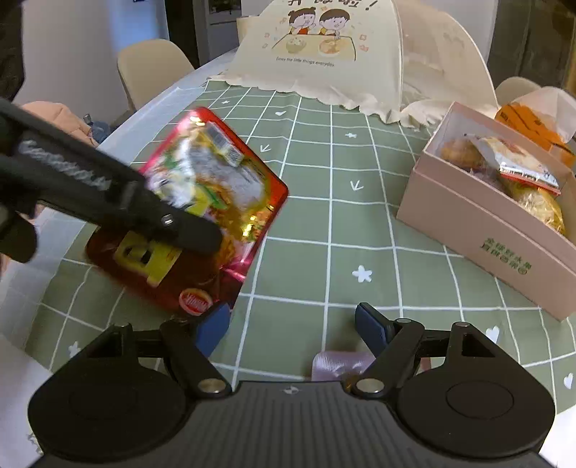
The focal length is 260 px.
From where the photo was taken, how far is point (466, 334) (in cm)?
7.5

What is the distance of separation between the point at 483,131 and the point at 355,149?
177 mm

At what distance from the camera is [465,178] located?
0.151 meters

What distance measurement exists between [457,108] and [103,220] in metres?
0.366

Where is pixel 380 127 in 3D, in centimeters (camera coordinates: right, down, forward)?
(11.8, -15.3, 32.1)

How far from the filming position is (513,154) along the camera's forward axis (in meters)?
0.185

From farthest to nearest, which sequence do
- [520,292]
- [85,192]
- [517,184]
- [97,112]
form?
[97,112] → [517,184] → [520,292] → [85,192]

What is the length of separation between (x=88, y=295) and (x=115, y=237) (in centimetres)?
9.4

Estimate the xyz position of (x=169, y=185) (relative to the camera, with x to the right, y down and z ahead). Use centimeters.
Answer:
(-6.7, -3.1, 13.5)

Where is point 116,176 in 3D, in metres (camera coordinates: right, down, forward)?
(-0.059, -0.022, 0.075)

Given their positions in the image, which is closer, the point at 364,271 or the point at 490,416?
the point at 490,416

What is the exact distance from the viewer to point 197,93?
1.423ft

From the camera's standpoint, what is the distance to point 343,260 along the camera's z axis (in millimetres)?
187

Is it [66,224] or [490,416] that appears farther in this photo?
[66,224]

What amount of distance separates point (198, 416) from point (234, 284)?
0.398ft

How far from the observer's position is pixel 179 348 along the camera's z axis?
2.81 inches

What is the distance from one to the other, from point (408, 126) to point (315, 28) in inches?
9.80

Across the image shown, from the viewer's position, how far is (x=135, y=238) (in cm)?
12.0

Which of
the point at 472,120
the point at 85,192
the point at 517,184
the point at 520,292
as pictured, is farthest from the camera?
the point at 472,120

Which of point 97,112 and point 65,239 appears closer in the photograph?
point 65,239

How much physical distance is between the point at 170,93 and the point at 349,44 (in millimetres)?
354

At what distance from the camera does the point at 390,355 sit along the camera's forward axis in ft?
0.225

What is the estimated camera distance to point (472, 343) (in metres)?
0.071
